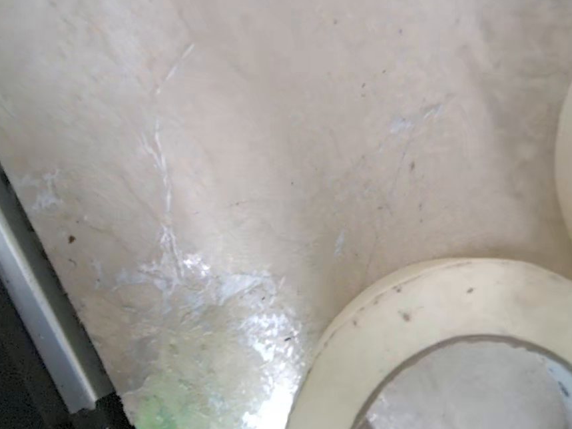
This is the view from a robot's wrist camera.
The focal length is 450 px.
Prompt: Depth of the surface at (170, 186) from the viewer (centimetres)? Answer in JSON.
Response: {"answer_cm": 16.8}

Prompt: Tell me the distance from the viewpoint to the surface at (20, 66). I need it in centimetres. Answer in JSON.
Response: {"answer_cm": 18.0}

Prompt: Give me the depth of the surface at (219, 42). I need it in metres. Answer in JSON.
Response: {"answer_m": 0.168}

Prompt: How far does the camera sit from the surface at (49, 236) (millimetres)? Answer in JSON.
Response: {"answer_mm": 174}

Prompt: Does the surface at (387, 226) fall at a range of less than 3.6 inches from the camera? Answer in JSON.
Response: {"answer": false}

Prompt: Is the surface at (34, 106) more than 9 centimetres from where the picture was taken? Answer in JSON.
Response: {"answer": true}

